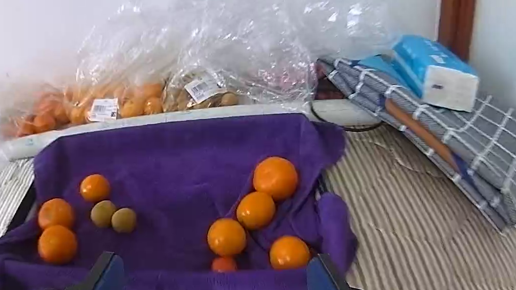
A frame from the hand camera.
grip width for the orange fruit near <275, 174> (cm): 4
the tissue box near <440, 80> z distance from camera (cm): 31
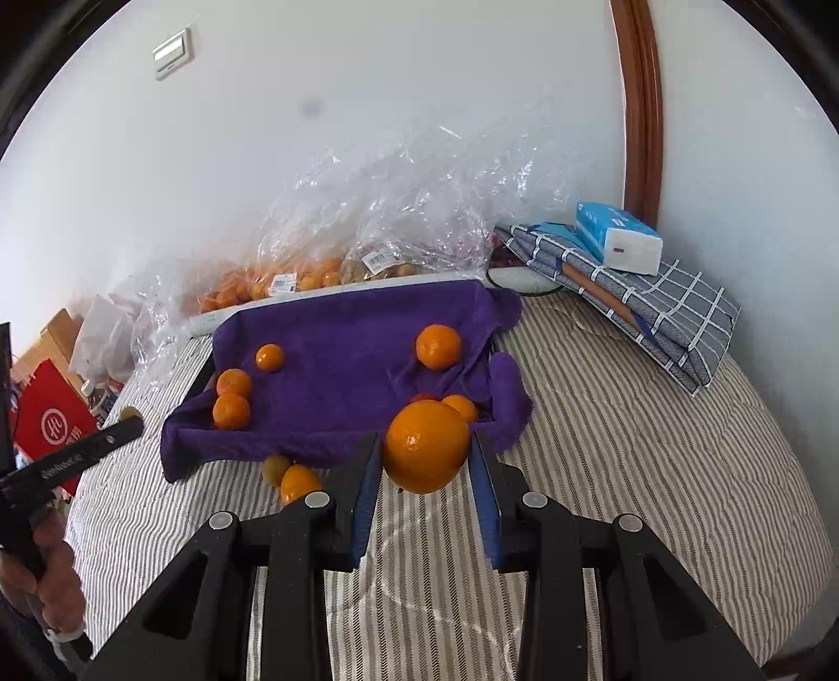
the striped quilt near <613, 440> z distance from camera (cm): 23
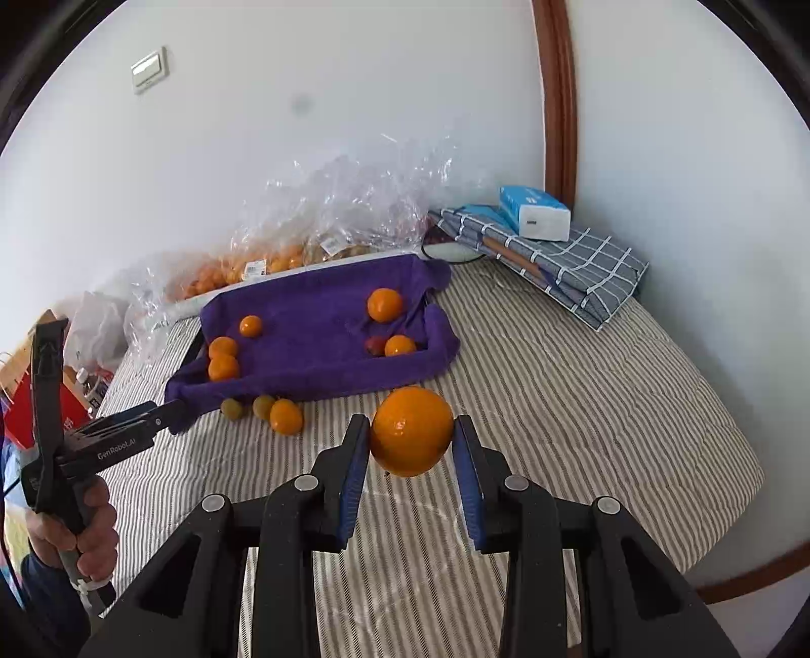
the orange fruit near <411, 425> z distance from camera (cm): 11
